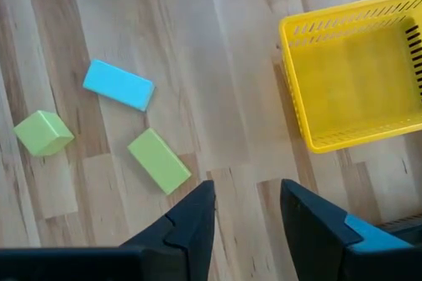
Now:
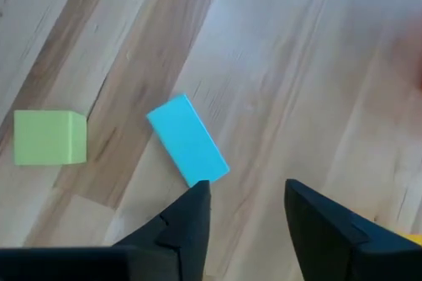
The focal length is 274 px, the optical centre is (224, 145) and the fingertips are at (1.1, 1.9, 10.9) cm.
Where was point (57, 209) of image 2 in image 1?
[80, 174]
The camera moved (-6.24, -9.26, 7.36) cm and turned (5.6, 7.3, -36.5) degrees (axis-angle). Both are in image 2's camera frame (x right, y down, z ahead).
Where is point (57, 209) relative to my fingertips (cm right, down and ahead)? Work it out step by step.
Same point in image 1: (80, 174)
Lens distortion: small
Corrected for the turn = (80, 174) rotated by (-5.6, -7.3, 36.5) degrees = (38, 92)
Shift in y = 92 - 209 = -117 px
Pixels from centre = 92 - 145 = -53 px
Depth = (focal length × move down - pixels from centre × move ahead) / shift = (274 × (-9.26) - (-53) × 7.36) / (-117) = (-2537.24 - (-390.08)) / (-117) = -2147.16 / (-117) = 18.4 cm
Right of the camera = (x - centre x) × depth / focal length = (57 - 224) × 18.4 / 274 = -11.2 cm
Down from the camera = (y - centre y) × depth / focal length = (209 - 145) × 18.4 / 274 = 4.3 cm
From the fingertips = (right, down, depth) - fingertips = (-11.2, 4.3, 18.4) - (1.1, 1.9, 10.9) = (-12.3, 2.4, 7.5) cm
Is that point where the fingertips would close? no
